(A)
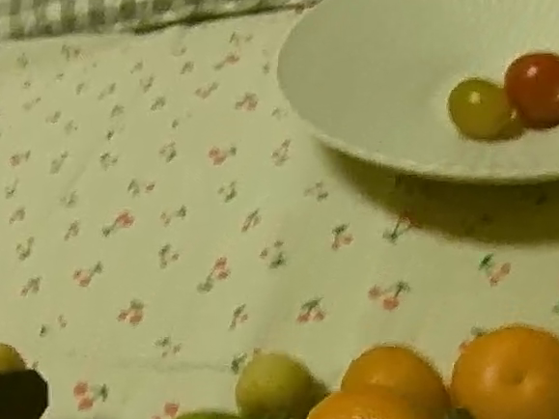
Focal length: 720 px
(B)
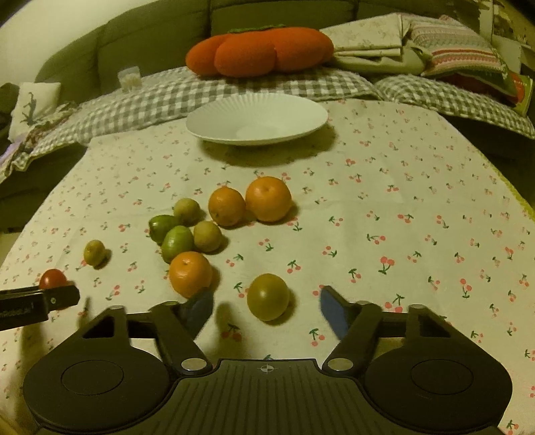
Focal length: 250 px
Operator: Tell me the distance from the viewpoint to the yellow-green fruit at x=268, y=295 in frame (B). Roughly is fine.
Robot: 6 inches, roughly.
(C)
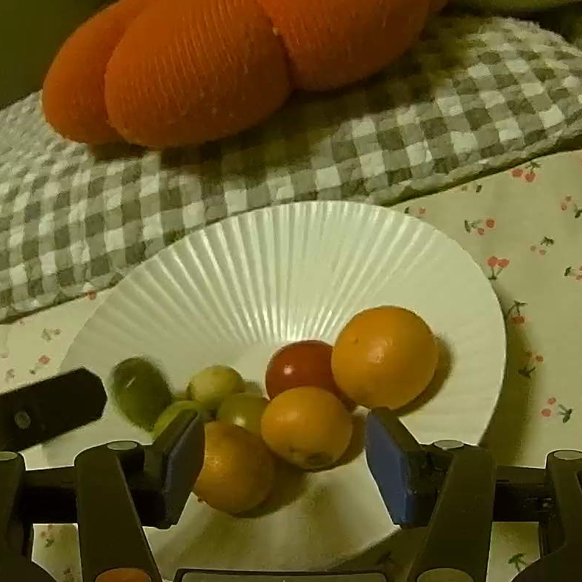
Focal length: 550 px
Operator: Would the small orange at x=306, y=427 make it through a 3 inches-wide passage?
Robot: Yes
